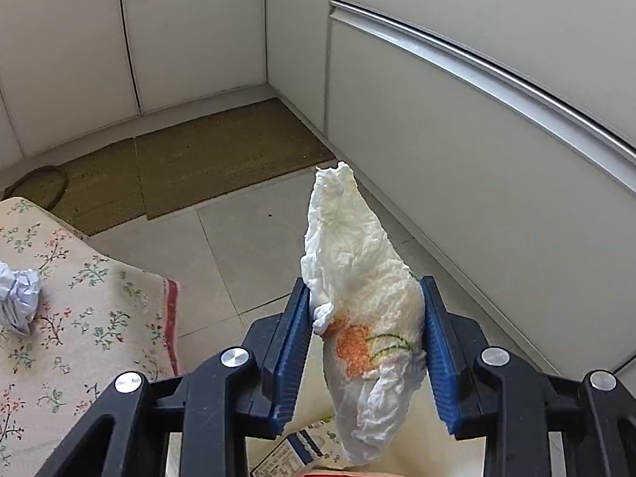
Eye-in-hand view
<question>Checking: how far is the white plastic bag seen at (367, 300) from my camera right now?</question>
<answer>~0.098 m.</answer>
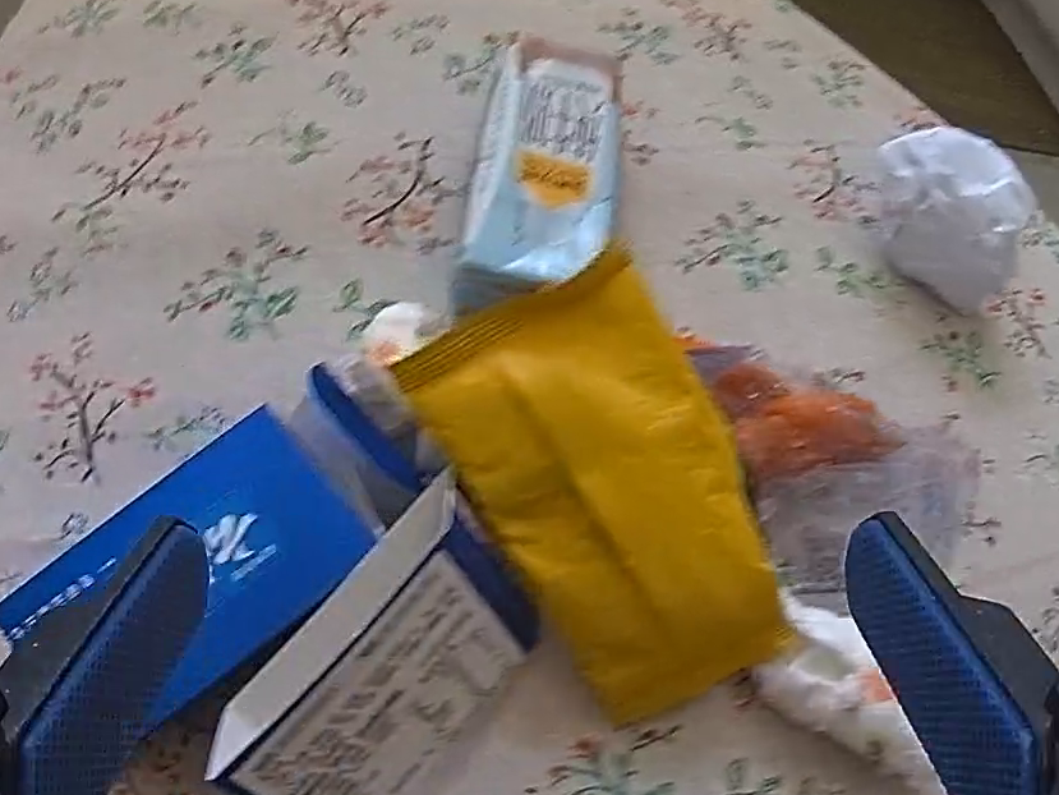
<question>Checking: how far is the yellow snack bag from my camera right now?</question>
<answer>~0.208 m.</answer>
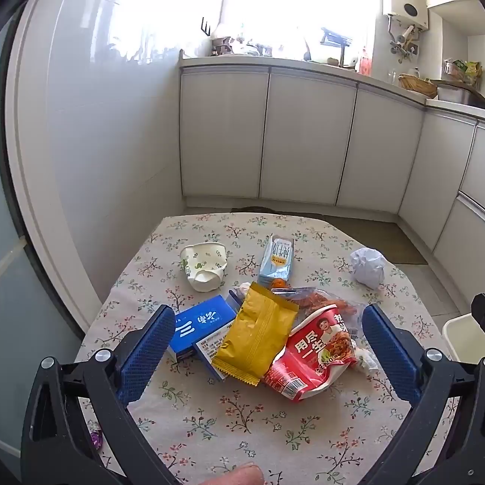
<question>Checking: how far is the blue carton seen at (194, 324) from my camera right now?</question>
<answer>~0.277 m.</answer>
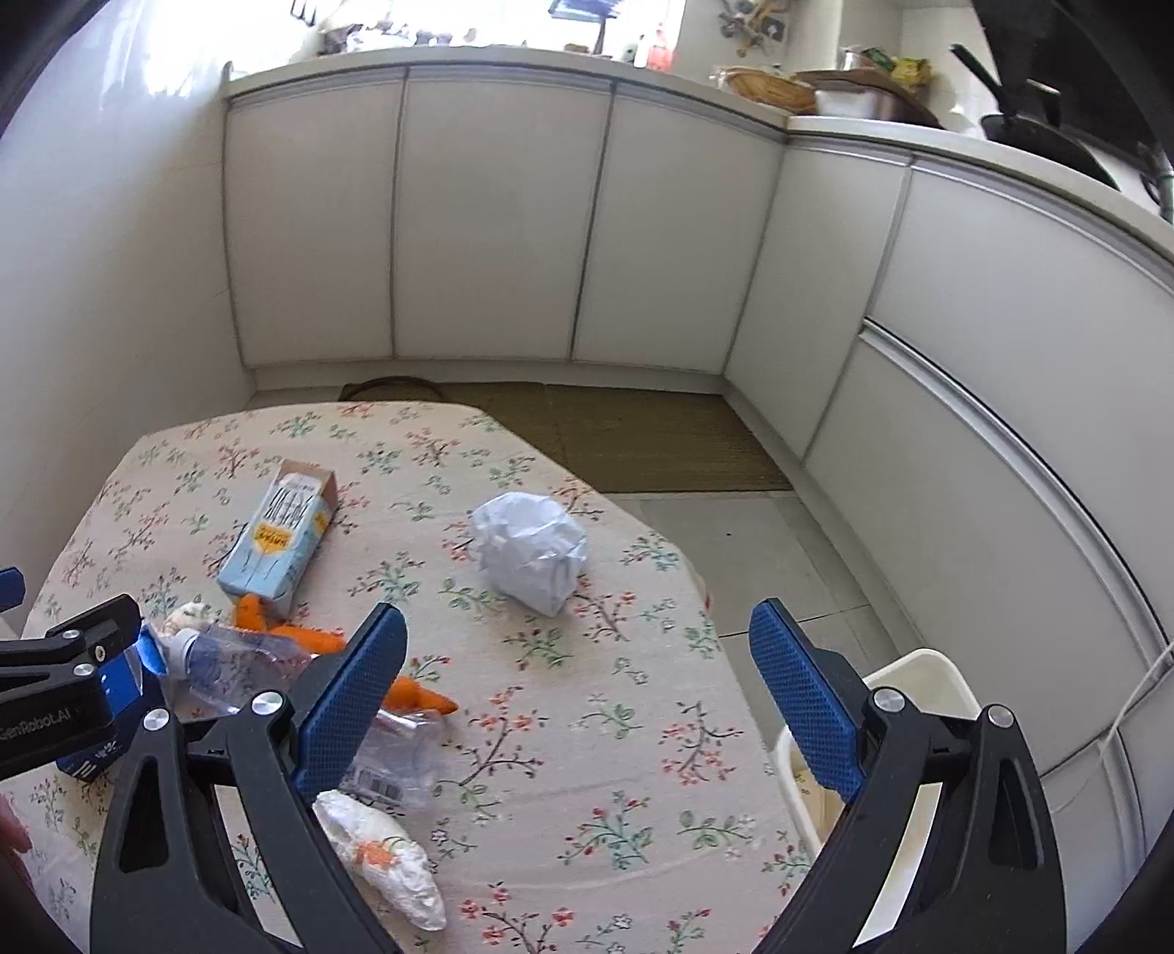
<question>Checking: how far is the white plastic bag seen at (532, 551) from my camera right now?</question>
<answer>~0.267 m.</answer>
